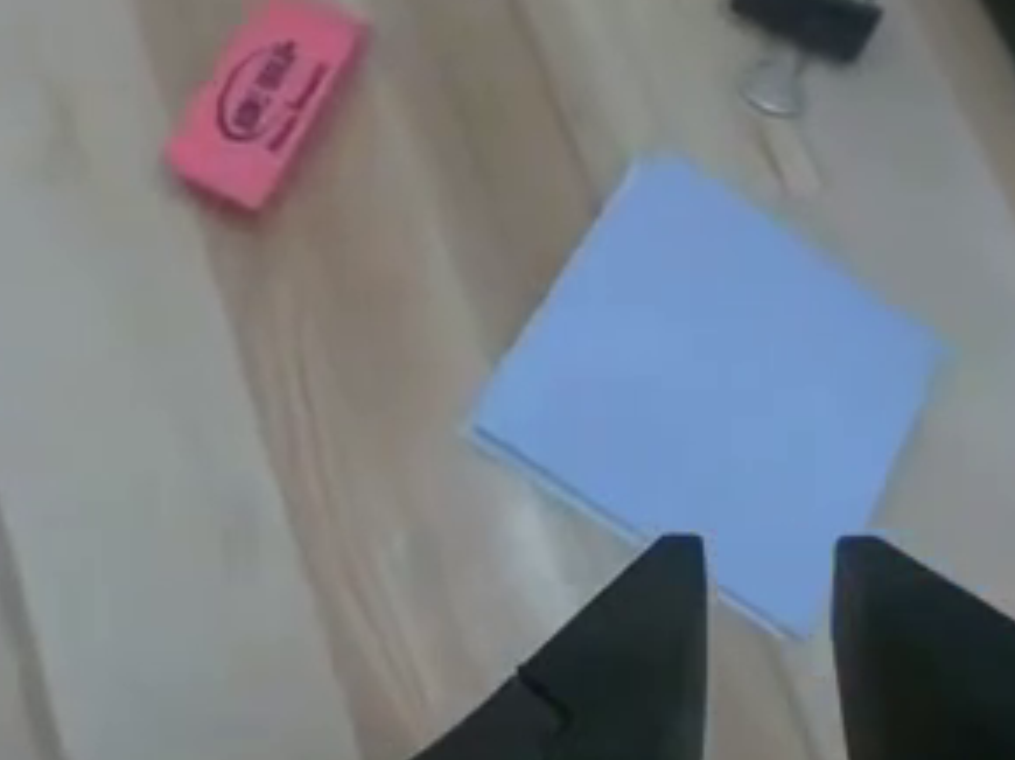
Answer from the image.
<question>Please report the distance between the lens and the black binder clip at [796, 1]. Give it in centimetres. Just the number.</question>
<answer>25.8</answer>
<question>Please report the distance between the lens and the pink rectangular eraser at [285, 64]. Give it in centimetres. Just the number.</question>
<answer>22.3</answer>
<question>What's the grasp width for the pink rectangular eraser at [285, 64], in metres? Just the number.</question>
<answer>0.021</answer>
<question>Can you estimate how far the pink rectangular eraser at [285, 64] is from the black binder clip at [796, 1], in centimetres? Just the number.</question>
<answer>11.2</answer>
